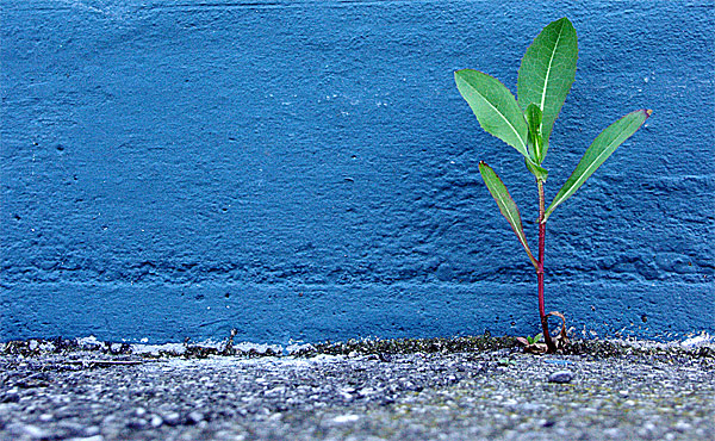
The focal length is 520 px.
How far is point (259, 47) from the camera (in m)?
0.242
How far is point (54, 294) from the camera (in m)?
0.233
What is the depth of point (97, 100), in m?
0.241
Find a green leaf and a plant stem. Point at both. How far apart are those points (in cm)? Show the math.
Green leaf: at (548, 73), depth ≈ 20.1 cm
Plant stem: at (541, 269), depth ≈ 20.2 cm
Gap across the image ≈ 7.6 cm
Depth gap = 20.2 − 20.1 = 0.1 cm
Straight-line distance = √(gap across the image² + depth gap²) = √(7.6² + 0.1²) = 7.6 cm
